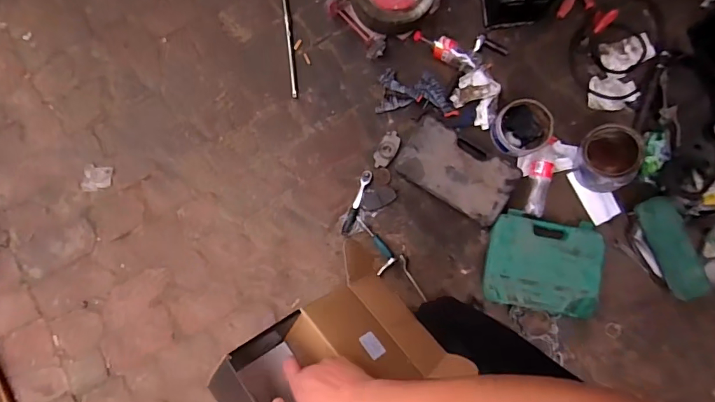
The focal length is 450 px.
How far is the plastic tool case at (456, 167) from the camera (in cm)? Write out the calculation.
Opposite edges: (407, 140), (507, 202)
Physical size parallel to the image plane ≈ 34.0 cm
Size in the image = sqrt((507 - 407)^2 + (202 - 140)^2) = 118 px
Depth = focal length * physical size / size in the image = 450 * 34.0 / 118 = 129.7 cm
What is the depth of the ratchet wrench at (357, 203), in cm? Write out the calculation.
Opposite edges: (369, 170), (344, 236)
Physical size parallel to the image plane ≈ 20.7 cm
Size in the image = sqrt((369 - 344)^2 + (236 - 170)^2) = 71 px
Depth = focal length * physical size / size in the image = 450 * 20.7 / 71 = 131.2 cm
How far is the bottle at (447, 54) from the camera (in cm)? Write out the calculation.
Opposite edges: (414, 32), (480, 65)
Physical size parallel to the image plane ≈ 21.3 cm
Size in the image = sqrt((480 - 414)^2 + (65 - 32)^2) = 74 px
Depth = focal length * physical size / size in the image = 450 * 21.3 / 74 = 129.5 cm
